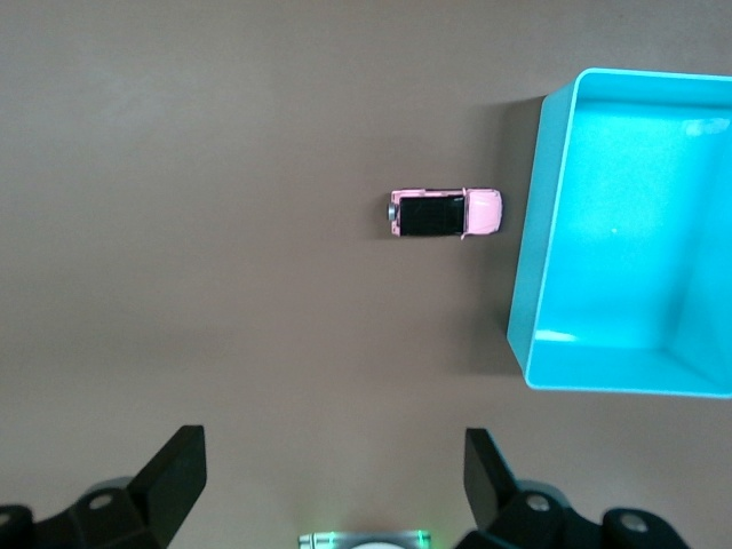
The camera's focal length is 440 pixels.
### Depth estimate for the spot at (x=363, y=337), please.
About 22.5 in from the camera.

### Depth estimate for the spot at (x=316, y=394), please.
About 23.3 in from the camera.

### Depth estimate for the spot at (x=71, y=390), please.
About 23.2 in from the camera.

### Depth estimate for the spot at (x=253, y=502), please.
About 25.2 in from the camera.

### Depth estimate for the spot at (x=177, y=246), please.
About 21.1 in from the camera.

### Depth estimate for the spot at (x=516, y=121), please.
About 19.7 in from the camera.

